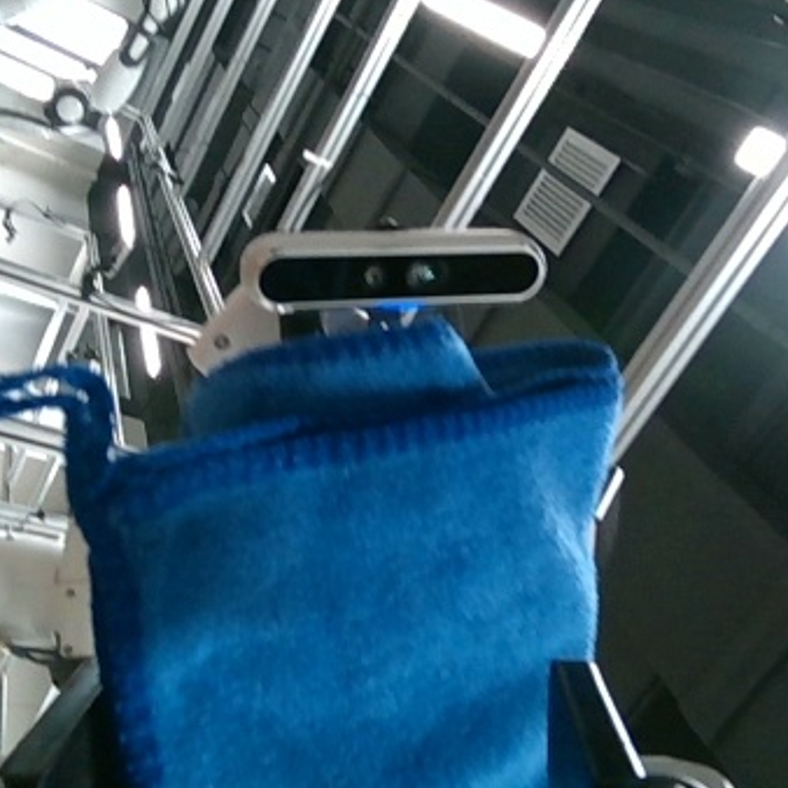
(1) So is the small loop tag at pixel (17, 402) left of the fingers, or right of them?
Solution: left
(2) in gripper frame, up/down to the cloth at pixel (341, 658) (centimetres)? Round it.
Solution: 2 centimeters up
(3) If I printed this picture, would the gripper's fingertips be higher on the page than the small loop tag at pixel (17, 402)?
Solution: no
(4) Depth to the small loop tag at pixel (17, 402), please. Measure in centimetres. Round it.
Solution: 11 centimeters
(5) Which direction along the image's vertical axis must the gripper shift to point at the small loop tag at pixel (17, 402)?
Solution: up
